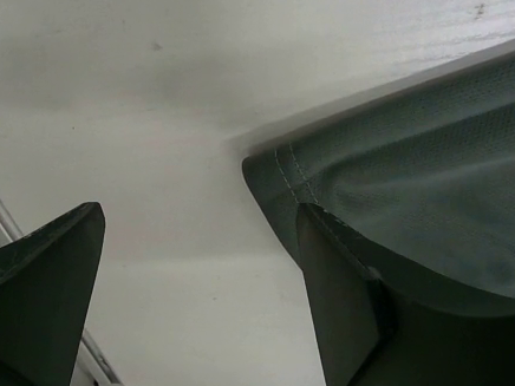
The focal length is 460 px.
From this vantage point, how far off is the grey cloth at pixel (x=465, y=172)?
Options: 169 millimetres | 50 millimetres | 311 millimetres | 92 millimetres
Answer: 169 millimetres
What direction, left or right, puts the gripper in line with the grey cloth?
Options: left | right
Answer: right
